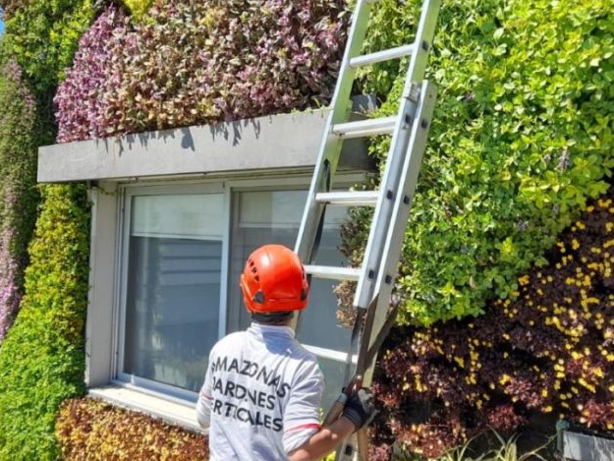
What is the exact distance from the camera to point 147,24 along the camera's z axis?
5480mm

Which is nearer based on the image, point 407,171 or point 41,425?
point 407,171

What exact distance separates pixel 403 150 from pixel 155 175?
2.72 meters

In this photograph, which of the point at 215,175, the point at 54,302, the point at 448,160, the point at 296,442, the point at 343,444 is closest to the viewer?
the point at 296,442

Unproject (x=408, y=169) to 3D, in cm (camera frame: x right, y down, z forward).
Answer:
(45, -27, 306)

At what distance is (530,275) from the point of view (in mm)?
3347

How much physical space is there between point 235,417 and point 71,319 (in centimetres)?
395

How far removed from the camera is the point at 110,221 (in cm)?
625

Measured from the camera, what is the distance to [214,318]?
17.9ft

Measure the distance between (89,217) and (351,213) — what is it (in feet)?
10.6

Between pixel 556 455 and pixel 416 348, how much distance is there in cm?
85

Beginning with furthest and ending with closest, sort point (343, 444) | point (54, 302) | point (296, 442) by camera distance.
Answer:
point (54, 302), point (343, 444), point (296, 442)

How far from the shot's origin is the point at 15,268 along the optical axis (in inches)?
275

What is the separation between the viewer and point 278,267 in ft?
8.57

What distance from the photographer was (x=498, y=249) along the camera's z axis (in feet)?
10.9

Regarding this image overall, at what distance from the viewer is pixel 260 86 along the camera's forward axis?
14.7ft

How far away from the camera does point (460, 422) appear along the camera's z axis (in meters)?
3.57

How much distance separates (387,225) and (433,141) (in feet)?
2.23

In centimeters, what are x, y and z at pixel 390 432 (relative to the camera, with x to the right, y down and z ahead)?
(49, 117, 398)

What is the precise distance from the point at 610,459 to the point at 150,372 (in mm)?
4016

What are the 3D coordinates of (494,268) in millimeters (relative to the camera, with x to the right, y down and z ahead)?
(922, 188, 3348)

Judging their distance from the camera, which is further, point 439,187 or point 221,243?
point 221,243

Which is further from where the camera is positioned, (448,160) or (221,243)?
(221,243)
